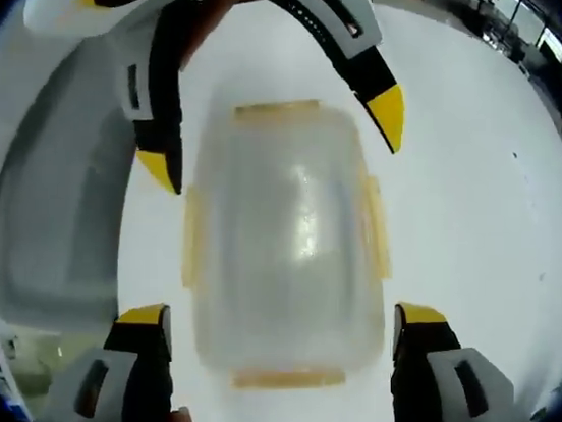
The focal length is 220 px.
Q1. Which one is closer up, the spot at pixel (280,309) or the spot at pixel (276,181)? Tell me briefly.
A1. Should be the spot at pixel (280,309).

Q2. Does the spot at pixel (314,40) appear deeper in the image than the spot at pixel (427,241)? Reply YES or NO.
A2. YES

Q3. Let me know the depth of the spot at pixel (447,253). Tell me briefly.
A3. 0.167 m or so.

Q4. How far away does the spot at pixel (230,213) sit from the point where this was shot? Tell me briefly.
A4. Maybe 0.197 m.

Q5. How far is the spot at pixel (355,374) from where the picture was taken? Tell me briefly.
A5. Maybe 0.145 m.

